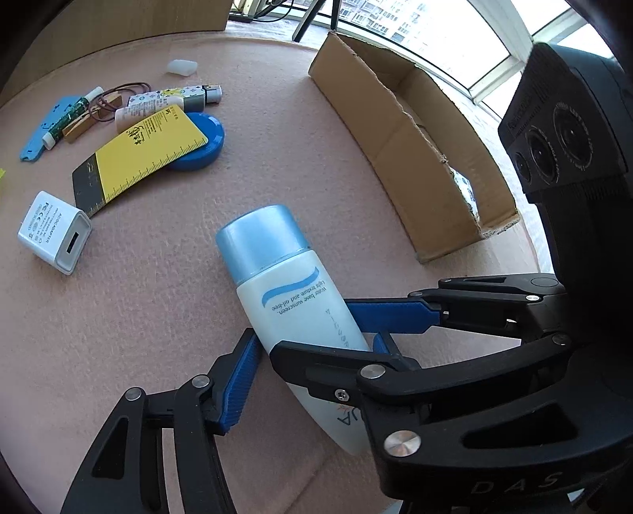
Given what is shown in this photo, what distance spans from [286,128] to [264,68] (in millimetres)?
119

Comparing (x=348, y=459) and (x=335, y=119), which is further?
(x=335, y=119)

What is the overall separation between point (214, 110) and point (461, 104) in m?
0.79

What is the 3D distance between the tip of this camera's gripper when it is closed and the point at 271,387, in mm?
46

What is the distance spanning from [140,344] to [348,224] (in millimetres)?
172

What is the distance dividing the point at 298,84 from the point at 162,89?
15.6 cm

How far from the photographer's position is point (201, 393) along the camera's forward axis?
6.6 centimetres

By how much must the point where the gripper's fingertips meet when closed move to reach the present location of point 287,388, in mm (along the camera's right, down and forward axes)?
(-19, 39, 7)

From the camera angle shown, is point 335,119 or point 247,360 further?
point 335,119

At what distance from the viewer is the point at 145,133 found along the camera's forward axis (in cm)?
12.6

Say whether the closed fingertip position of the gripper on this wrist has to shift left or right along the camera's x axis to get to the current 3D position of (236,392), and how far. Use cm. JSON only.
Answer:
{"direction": "left", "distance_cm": 3.0}

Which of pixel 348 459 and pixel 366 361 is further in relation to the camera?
pixel 348 459

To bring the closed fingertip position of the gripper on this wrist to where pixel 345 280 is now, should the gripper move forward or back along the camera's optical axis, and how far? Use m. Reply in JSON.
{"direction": "forward", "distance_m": 0.046}

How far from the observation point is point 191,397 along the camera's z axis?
63mm

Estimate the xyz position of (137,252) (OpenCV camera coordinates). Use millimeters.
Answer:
(-113, -11, 121)

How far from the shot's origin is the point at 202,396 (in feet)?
0.21

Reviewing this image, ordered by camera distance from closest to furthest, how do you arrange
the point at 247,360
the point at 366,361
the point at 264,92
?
the point at 366,361, the point at 247,360, the point at 264,92

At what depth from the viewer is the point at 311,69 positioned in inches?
8.74

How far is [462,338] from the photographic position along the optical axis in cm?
21.4

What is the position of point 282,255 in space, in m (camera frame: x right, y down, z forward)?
(-0.017, -0.007, 0.112)

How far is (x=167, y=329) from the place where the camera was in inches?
4.69

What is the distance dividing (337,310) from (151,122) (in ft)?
0.62

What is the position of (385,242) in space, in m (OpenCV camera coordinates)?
(0.058, -0.023, 0.203)

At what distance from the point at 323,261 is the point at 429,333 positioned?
4.55 inches

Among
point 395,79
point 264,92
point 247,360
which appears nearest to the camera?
point 247,360

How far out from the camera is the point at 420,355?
7.25 inches

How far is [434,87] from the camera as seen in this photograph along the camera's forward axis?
246 mm
